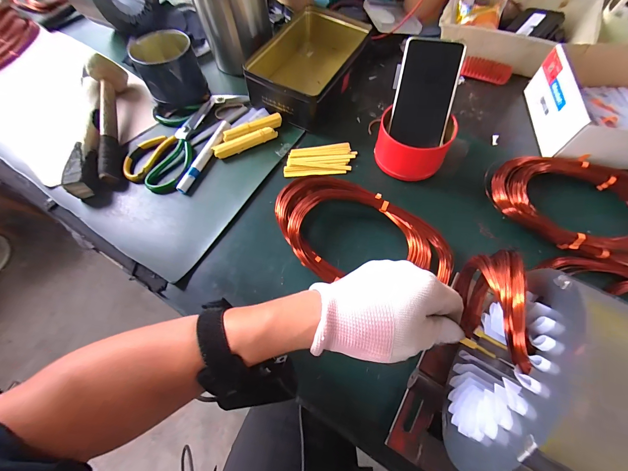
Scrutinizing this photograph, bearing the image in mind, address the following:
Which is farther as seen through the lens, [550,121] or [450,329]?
[550,121]

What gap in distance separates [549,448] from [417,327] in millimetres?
92

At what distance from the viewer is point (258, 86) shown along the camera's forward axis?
17.74 inches

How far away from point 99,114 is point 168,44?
17.3 cm

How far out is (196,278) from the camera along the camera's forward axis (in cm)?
37.3

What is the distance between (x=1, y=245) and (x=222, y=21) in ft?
5.364

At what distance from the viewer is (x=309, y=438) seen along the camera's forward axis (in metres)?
0.415

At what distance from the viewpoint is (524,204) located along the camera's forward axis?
1.245 ft

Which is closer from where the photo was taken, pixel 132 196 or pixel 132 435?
pixel 132 435

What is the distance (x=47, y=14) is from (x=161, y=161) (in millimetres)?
664

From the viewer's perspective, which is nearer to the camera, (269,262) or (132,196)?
(269,262)

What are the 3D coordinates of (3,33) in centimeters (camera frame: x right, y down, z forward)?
(-72.1, -47.0, 65.3)

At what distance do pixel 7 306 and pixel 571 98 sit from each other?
1876 mm

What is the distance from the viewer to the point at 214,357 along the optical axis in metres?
0.211

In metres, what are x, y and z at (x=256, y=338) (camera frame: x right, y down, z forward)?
(-0.043, 0.076, 0.207)

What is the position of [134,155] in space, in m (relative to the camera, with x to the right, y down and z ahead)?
(-0.302, -0.135, 0.472)

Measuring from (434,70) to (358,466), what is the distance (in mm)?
571

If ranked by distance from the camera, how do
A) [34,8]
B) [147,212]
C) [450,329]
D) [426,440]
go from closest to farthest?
1. [450,329]
2. [426,440]
3. [147,212]
4. [34,8]

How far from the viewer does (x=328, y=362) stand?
0.320m

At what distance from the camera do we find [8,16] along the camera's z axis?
0.666 m

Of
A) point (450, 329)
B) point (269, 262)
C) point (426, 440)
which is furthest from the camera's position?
point (269, 262)

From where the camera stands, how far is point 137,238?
40.2 cm

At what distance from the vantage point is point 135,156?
0.471m
